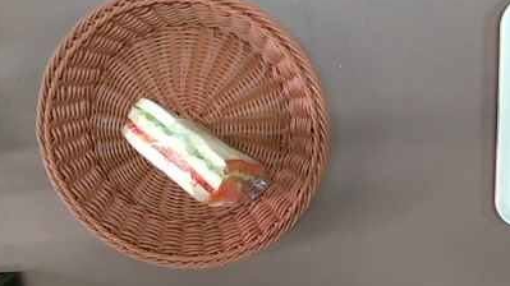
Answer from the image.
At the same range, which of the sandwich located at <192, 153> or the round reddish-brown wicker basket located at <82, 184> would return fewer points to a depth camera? The sandwich
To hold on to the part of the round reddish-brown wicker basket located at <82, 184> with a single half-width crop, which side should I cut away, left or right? Right
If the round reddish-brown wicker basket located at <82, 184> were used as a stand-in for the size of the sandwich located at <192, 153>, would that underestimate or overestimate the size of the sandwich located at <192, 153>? Overestimate
